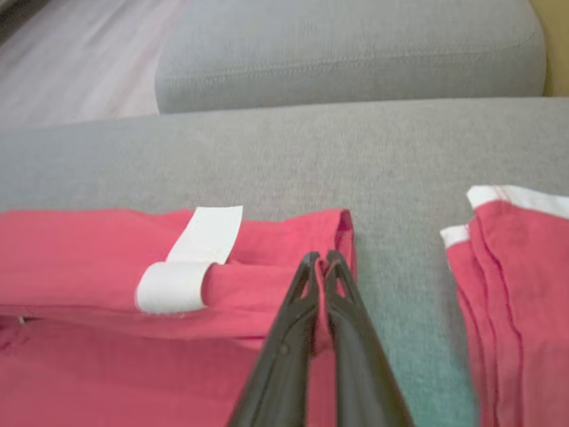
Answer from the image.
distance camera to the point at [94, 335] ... 6.7 inches
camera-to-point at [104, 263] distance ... 5.7 inches
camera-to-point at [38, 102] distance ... 51.3 inches
